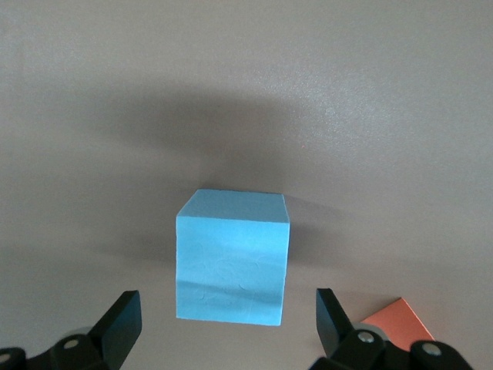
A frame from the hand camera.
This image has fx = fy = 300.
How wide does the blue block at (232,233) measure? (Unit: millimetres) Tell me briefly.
The blue block at (232,233) has a width of 57 millimetres.
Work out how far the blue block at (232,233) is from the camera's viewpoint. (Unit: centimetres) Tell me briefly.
The blue block at (232,233) has a depth from the camera of 15.1 centimetres.
